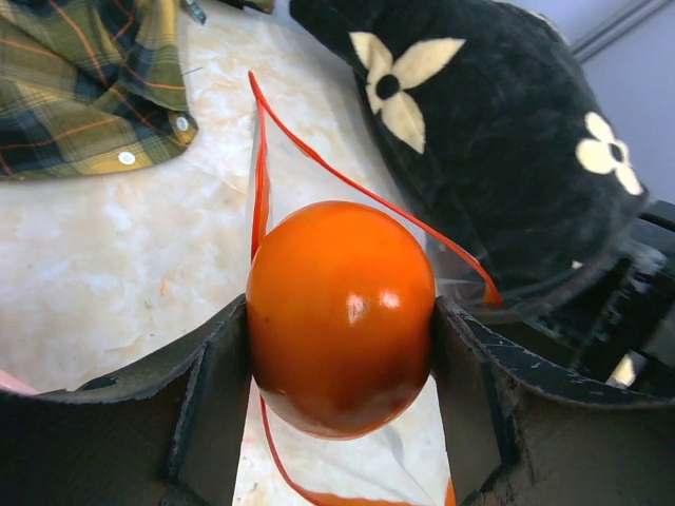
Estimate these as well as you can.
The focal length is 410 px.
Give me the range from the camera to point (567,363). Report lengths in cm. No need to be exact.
Around 12 cm.
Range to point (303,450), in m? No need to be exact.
Around 0.35 m.
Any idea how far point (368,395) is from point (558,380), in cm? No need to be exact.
Around 6 cm.
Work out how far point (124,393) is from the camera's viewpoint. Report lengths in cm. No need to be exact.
Around 7 cm.
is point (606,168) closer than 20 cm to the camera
Nope.
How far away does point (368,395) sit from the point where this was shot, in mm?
Around 119 mm.
